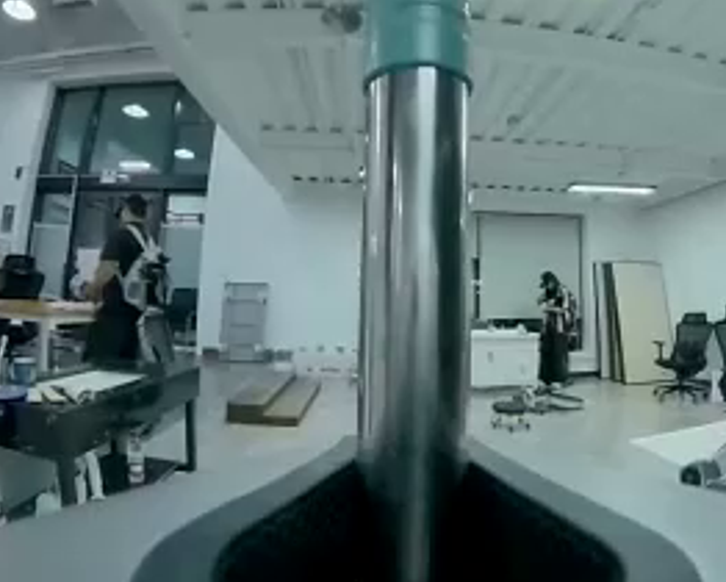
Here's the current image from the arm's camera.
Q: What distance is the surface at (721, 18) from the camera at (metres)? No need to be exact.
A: 1.64 metres
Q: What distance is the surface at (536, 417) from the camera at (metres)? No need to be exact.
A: 3.99 metres
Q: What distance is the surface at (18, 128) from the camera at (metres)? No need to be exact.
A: 5.82 metres
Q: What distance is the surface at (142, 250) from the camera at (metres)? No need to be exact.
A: 2.56 metres
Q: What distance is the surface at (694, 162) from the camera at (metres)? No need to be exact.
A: 3.93 metres
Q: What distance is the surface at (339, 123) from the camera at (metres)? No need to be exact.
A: 3.78 metres
